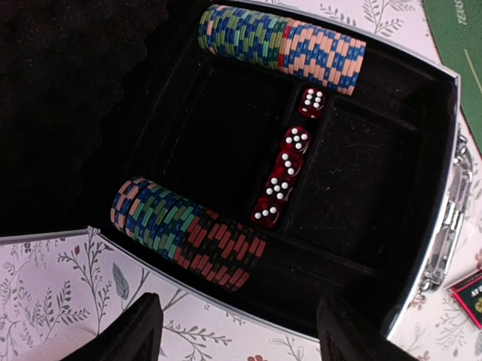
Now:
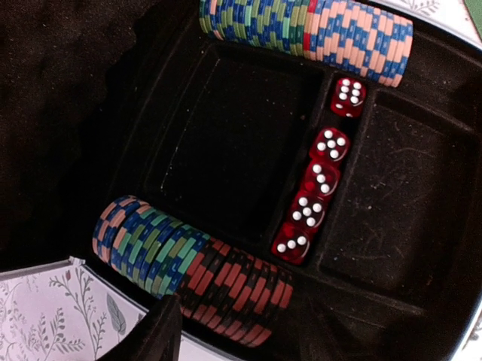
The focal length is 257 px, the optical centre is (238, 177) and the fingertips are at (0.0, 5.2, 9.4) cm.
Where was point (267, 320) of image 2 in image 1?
[246, 265]
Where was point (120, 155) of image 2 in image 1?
[135, 144]
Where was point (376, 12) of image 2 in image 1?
[336, 37]
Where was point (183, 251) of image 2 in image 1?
[184, 215]
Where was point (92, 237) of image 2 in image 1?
[110, 207]
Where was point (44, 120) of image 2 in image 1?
[75, 116]
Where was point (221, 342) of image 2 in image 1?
[212, 289]
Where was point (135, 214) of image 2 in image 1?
[146, 189]
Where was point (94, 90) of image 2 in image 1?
[113, 92]
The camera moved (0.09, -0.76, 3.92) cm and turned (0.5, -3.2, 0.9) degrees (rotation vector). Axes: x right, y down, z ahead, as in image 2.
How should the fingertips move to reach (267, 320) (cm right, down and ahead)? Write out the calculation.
Match in image 1: (246, 265)
Lens distortion: too large to triangulate
Depth: about 8.8 cm
Right of the camera: about 1.1 cm
Down from the camera: about 5.5 cm
Offset = (right, down, depth) - fingertips = (1.1, 5.5, 8.8) - (0.0, 5.2, 9.4) = (1.1, 0.3, -0.6) cm
Between the fingers? yes
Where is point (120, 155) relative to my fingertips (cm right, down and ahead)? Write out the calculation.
Match in image 1: (135, 144)
Lens distortion: small
Without the rotation = (135, 144) rotated by (-0.5, 3.2, -0.9) degrees = (151, 148)
Shift in x = 151 - 120 = 31 px
Pixels from centre = 151 - 238 = -87 px
Depth = (focal length * move right - pixels from centre * move ahead) / shift = (257 * 0.09 - (-87) * 3.92) / 31 = (23.13 - (-341.04)) / 31 = 364.17 / 31 = 11.7 cm
Right of the camera: about -5.8 cm
Down from the camera: about -1.1 cm
Offset = (right, down, depth) - fingertips = (-5.8, -1.1, 11.7) - (0.0, 5.2, 9.4) = (-5.8, -6.3, 2.3) cm
Between the fingers? no
